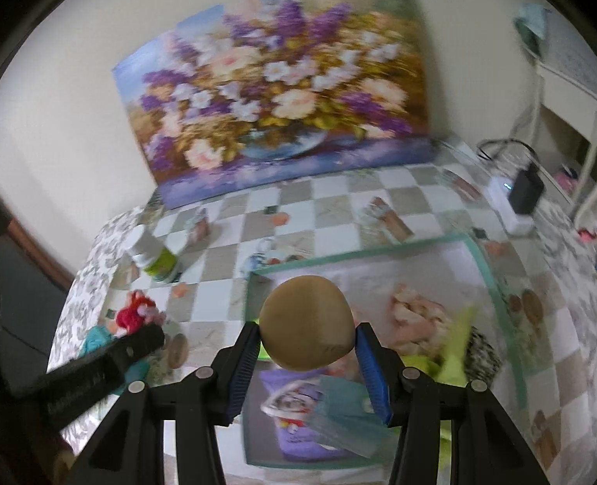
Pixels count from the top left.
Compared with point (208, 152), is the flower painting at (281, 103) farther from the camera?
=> No.
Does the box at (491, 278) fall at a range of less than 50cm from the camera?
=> Yes.
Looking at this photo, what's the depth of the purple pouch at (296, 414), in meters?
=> 0.169m.
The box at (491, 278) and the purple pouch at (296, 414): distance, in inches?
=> 10.2in.
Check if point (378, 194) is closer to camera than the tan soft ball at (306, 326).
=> No.
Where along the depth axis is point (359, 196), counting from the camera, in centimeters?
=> 38.2cm.
